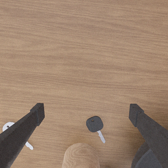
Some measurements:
How far are the fingers' ends from the key near x=95, y=126? Answer in centimetres. Round it.
Answer: 8cm
